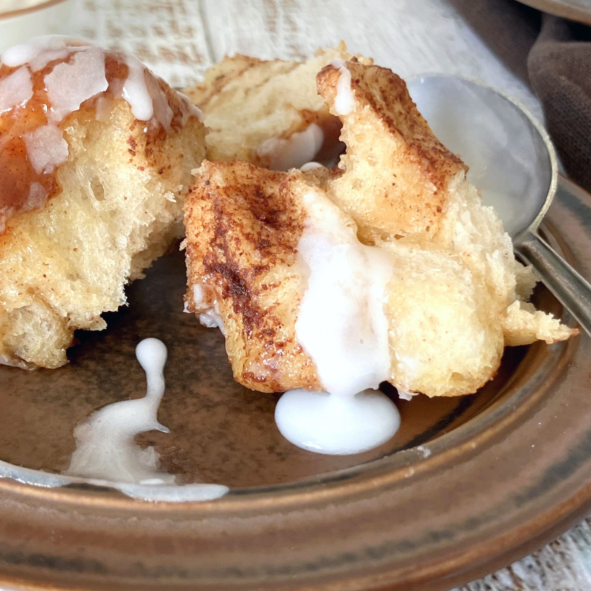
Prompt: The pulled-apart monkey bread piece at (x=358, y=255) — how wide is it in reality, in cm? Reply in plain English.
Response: I'd say 7.7 cm.

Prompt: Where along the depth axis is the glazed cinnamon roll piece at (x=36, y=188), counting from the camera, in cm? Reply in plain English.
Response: Roughly 23.9 cm from the viewpoint.

